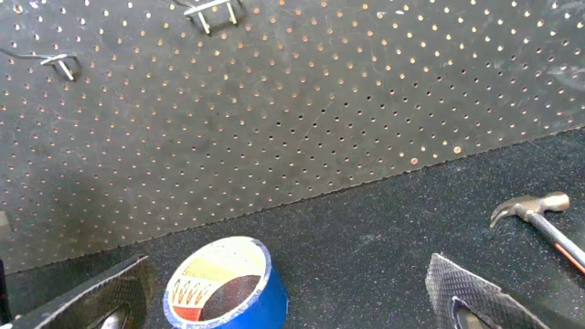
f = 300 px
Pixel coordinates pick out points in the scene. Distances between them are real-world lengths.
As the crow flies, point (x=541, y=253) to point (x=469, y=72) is 7.3 inches.
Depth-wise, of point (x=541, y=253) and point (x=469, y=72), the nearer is point (x=541, y=253).
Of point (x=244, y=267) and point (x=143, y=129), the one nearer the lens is point (x=244, y=267).
